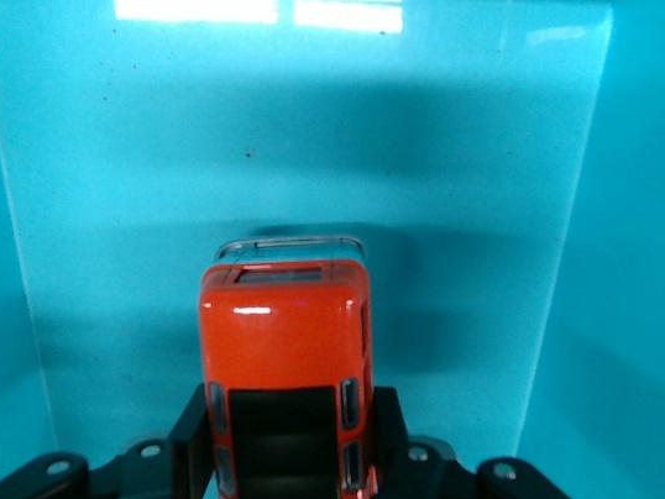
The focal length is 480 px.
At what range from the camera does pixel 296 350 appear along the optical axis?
0.124 meters

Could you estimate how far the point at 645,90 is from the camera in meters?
0.148

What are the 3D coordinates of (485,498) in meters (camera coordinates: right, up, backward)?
(0.033, -0.054, -0.105)

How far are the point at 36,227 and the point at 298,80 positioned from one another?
117 mm

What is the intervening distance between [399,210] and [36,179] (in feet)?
0.455

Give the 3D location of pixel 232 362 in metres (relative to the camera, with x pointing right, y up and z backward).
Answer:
(-0.026, -0.030, -0.125)

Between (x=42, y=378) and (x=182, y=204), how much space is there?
10.3cm

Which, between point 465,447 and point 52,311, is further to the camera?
point 465,447

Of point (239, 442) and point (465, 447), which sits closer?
point (239, 442)

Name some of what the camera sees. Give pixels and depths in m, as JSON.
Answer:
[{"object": "bus", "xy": [286, 337], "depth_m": 0.123}, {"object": "box", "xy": [304, 100], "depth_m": 0.171}]

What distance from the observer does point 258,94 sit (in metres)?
0.170

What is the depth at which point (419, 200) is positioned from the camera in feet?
0.603

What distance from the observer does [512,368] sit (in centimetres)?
21.0

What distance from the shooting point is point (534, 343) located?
20.6 centimetres

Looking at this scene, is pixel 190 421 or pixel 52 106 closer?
pixel 190 421

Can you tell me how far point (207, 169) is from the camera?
17.9 cm

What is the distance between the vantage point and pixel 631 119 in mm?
154

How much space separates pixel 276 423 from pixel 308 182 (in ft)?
0.293
